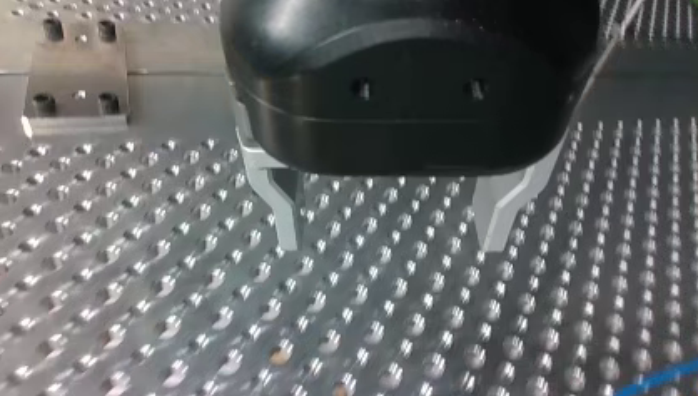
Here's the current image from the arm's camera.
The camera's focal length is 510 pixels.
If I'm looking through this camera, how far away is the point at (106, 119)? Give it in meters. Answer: 0.272
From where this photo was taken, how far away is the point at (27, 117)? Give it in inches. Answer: 10.2
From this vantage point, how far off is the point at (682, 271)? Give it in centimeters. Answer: 27.7
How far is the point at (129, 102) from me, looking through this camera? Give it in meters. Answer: 0.290
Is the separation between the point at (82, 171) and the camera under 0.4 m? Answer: Yes.
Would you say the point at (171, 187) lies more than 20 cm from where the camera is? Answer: Yes.
